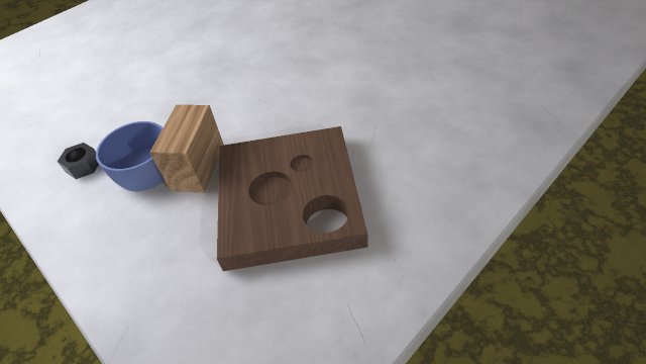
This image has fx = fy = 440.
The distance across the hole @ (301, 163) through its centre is 2.2cm.
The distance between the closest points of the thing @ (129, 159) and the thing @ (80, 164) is 2.2cm.
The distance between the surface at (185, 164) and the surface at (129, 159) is 10.2cm.
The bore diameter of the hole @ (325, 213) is 3.9cm.
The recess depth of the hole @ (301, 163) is 0.4cm.
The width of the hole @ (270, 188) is 4.0cm.
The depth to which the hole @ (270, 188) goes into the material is 0.8cm.
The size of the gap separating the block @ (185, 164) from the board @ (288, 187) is 0.7cm.
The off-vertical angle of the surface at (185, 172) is 0 deg.
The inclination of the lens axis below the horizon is 49 deg.
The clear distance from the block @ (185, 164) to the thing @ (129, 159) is 0.4cm.
